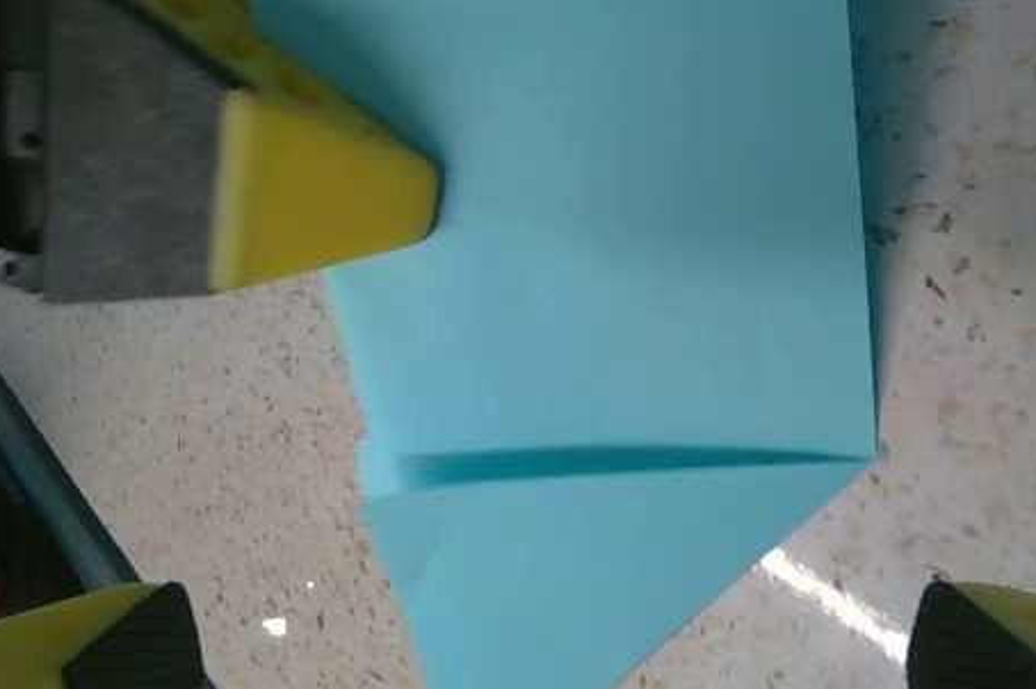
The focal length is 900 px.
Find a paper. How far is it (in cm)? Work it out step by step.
Pixel: (608, 176)
Edges: (345, 346), (866, 230)
Size in pixels = √((866 - 345)² + (346 - 230)²) = 534 px
Physical size ≈ 9.7 cm
Distance from the camera = focal length × physical size / size in pixels = 900 × 9.7 / 534 = 16.3 cm
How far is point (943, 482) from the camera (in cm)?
14.3
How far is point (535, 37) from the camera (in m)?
0.145
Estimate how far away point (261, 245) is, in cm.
14.4
